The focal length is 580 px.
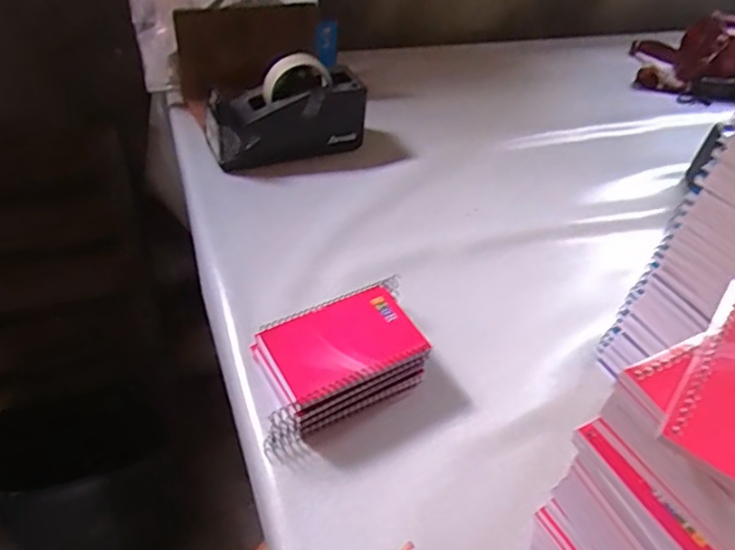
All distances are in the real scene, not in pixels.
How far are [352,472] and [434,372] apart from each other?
12.4cm

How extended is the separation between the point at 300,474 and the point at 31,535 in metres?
0.842

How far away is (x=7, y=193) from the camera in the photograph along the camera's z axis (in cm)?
95.2

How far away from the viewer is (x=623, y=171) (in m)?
0.870

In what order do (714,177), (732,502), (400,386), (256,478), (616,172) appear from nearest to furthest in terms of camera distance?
(732,502) → (714,177) → (256,478) → (400,386) → (616,172)

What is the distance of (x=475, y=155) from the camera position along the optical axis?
2.631 feet

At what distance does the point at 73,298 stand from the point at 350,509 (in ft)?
2.953

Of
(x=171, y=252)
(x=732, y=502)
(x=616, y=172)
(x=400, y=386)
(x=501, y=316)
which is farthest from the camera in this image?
(x=171, y=252)

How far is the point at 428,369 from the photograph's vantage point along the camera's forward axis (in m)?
0.537

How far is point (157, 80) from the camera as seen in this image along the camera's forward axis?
794mm

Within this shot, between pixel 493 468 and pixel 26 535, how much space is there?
94.6 cm

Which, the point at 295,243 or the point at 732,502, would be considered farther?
the point at 295,243

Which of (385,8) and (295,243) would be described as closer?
(295,243)

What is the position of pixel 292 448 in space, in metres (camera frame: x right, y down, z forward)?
(-0.061, 0.142, 0.473)

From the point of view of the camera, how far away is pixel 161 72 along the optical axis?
772mm

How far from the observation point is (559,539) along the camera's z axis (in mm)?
358

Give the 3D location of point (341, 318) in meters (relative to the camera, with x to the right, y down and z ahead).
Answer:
(-0.023, 0.040, 0.522)

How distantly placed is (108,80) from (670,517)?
2.835 ft

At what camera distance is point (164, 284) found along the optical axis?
1221 millimetres

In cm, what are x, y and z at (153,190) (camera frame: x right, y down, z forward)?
(-39.8, -15.7, 107.2)

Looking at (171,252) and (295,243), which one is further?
(171,252)

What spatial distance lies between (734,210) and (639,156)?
52.8 cm

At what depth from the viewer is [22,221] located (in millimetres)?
1007
